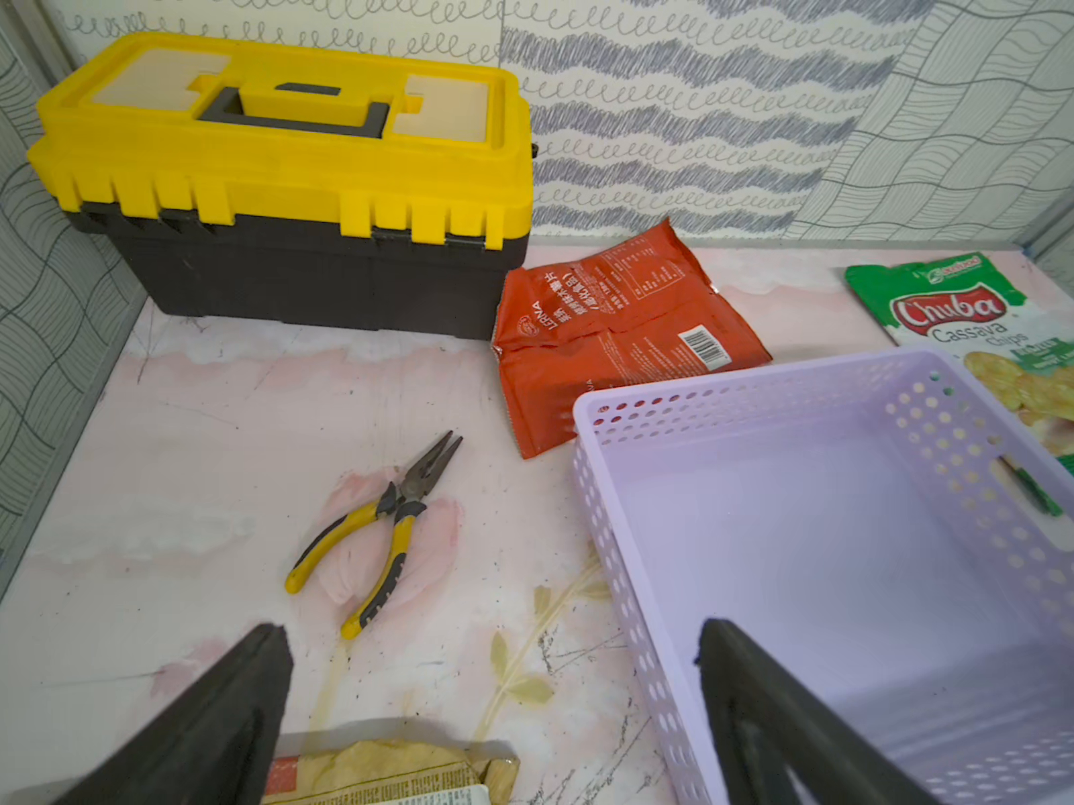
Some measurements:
* **length (the yellow-and-black toolbox located at <303, 186>):** 34.6 centimeters
* **spatial distance the yellow-and-black toolbox located at <303, 186> to the orange-red cassava chips bag located at <611, 320>:** 30.2 centimeters
